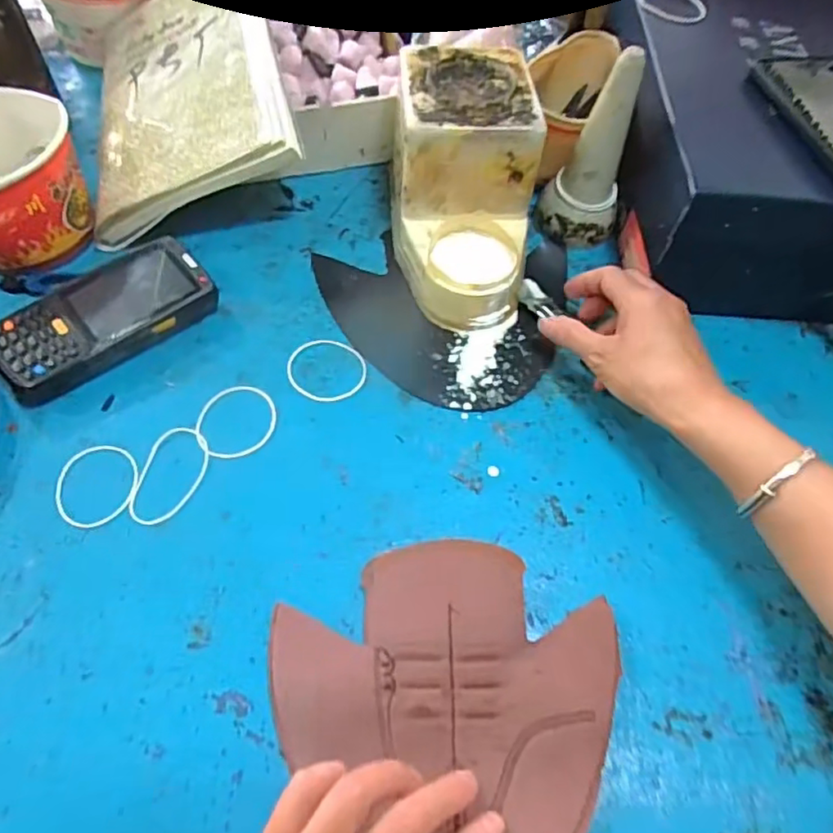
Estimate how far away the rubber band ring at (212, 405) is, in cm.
40.5
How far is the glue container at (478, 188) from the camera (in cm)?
46.1
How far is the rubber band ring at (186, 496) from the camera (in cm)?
38.5
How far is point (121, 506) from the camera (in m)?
0.376
